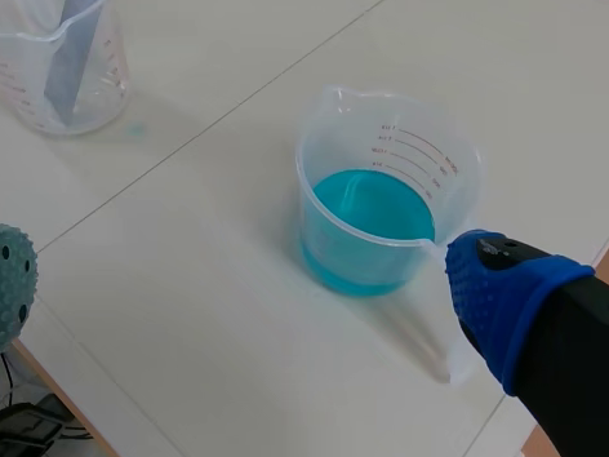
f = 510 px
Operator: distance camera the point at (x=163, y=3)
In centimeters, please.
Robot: 41.6 cm.
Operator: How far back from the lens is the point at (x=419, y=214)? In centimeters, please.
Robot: 30.1 cm.
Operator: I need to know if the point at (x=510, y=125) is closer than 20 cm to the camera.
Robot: No.
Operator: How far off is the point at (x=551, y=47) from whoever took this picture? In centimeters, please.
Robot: 42.5 cm.
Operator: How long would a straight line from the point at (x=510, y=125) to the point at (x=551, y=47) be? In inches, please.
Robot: 4.1 in.
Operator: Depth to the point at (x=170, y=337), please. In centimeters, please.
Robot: 27.7 cm.
